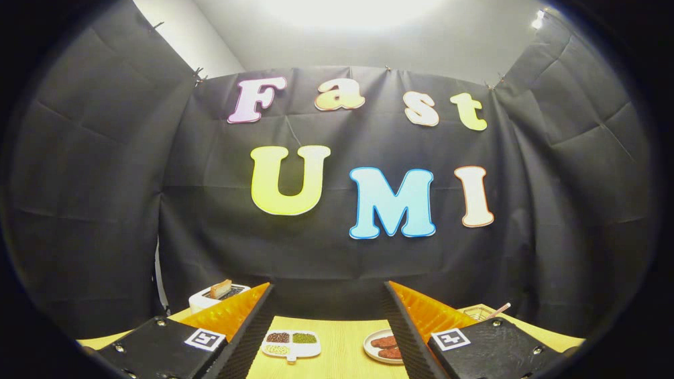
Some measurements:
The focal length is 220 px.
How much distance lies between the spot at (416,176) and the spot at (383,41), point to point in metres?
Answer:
1.503 metres
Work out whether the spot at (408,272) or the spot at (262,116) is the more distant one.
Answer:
the spot at (262,116)
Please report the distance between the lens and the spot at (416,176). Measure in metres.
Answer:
0.816 metres
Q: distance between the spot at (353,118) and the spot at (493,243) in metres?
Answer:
0.865 metres
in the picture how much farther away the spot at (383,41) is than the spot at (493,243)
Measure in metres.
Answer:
0.669 metres
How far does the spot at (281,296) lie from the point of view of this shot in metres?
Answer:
0.679 metres
